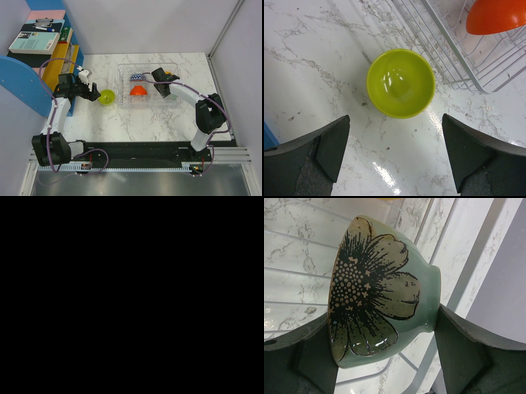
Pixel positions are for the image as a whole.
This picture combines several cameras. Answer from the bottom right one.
### Measure the width of the mint bowl @ column 383, row 293 from the image. (Unit: inches) No need to be exact. Tell me briefly.
I'd estimate 3 inches.

### camera to the mint bowl @ column 383, row 293 distance pls
(Unit: inches) No need to be exact. Tell me briefly.
Somewhere near 4 inches.

